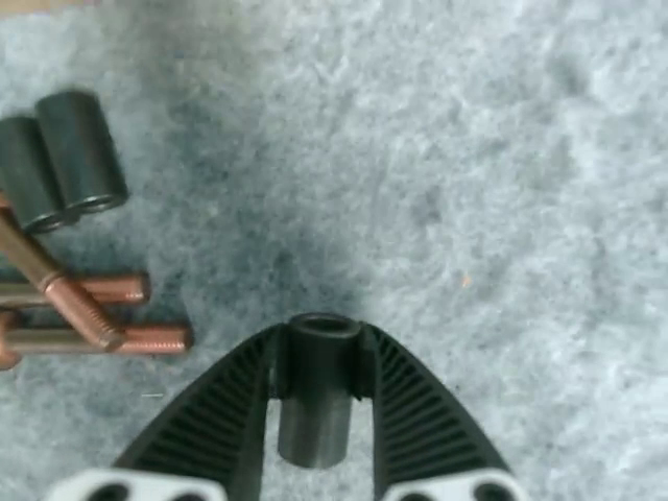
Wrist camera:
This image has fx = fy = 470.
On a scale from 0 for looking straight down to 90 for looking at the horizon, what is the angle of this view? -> 14°.
